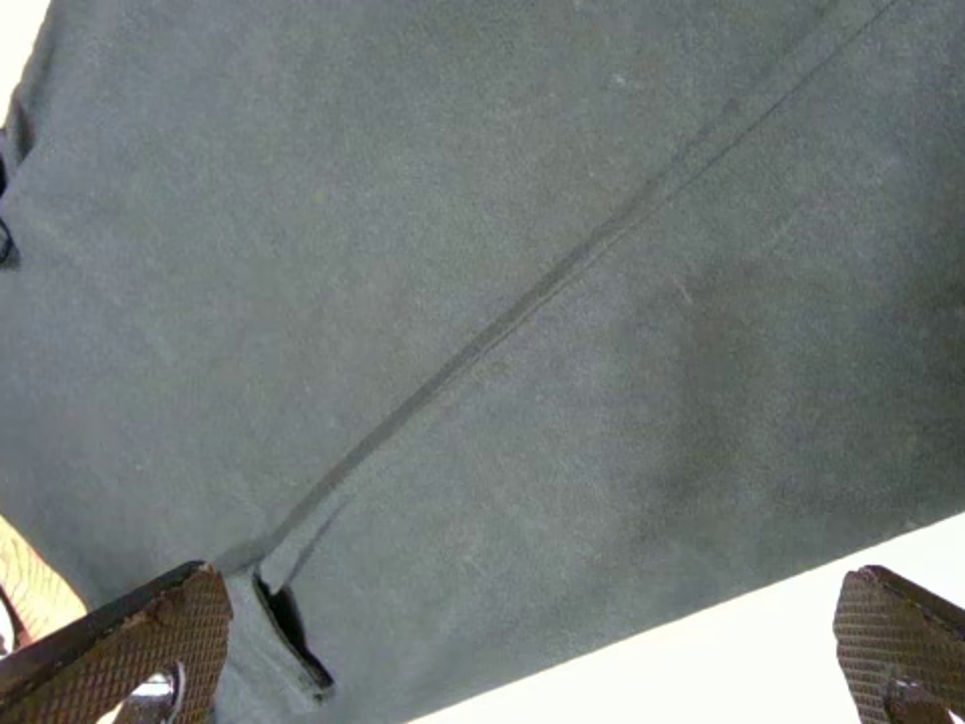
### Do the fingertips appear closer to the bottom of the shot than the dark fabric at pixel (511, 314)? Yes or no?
Yes.

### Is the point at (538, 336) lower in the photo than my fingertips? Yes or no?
No.

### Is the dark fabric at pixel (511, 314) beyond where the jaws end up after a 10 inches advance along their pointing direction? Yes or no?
No.

